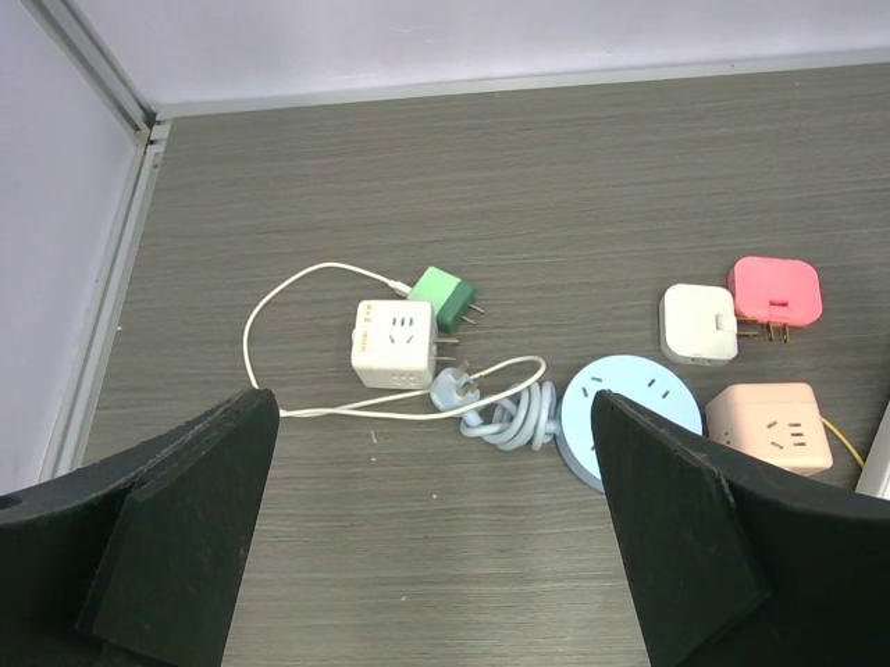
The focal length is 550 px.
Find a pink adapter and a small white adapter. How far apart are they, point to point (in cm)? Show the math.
Pink adapter: at (776, 292), depth ≈ 43.5 cm
Small white adapter: at (700, 325), depth ≈ 42.9 cm
Gap in the image plane ≈ 7.0 cm
Depth gap = 43.5 - 42.9 = 0.6 cm
Total distance = √(gap in the image plane² + depth gap²) = √(7.0² + 0.6²) = 7.0 cm
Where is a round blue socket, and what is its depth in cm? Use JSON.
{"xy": [637, 378], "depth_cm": 40.1}
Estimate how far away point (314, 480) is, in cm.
42.0
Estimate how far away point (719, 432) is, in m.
0.38
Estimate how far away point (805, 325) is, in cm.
43.1
